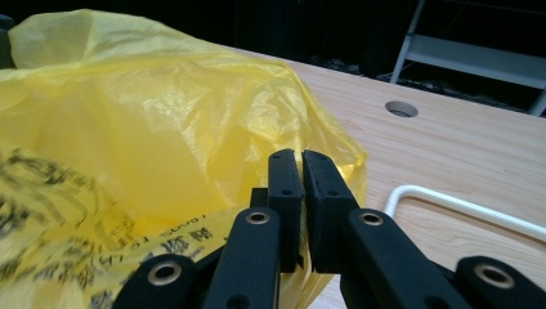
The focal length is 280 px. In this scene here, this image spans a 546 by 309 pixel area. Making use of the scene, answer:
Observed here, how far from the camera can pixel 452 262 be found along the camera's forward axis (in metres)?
0.24

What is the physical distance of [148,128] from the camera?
15.5cm

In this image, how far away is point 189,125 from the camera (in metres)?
0.16

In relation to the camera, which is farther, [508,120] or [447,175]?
[508,120]

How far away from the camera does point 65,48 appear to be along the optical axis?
0.16 meters

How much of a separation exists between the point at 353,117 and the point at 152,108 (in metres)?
0.32

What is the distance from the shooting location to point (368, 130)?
0.39m

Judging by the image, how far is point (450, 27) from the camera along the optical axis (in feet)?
5.38

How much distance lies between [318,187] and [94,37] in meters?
0.16

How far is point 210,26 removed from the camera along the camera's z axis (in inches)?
57.49

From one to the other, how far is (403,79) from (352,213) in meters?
2.09

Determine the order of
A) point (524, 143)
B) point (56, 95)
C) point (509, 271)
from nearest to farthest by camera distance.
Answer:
point (509, 271) < point (56, 95) < point (524, 143)

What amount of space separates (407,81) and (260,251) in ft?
6.98

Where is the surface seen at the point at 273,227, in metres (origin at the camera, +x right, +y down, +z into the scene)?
(0.000, 0.017, 0.064)

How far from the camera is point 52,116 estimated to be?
5.61 inches

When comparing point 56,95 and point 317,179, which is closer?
point 317,179

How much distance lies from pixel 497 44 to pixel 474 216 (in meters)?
1.77

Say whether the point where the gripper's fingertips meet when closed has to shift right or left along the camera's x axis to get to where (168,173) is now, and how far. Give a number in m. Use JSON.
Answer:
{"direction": "left", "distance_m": 0.068}

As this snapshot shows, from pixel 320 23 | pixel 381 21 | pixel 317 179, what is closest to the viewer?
pixel 317 179

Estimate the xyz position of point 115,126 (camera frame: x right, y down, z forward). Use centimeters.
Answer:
(-8.8, -1.5, 15.6)

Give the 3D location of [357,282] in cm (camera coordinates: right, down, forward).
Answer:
(2.0, 3.0, 6.6)

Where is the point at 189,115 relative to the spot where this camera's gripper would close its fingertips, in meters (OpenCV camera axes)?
(-0.056, -0.029, 0.047)

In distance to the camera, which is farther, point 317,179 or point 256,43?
point 256,43

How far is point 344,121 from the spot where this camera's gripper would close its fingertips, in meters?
0.31

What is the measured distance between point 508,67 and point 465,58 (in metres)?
0.20

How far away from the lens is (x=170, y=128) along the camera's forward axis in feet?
0.51

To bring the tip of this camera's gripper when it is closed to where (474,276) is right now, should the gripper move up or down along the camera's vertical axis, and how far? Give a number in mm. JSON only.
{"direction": "down", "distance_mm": 17}
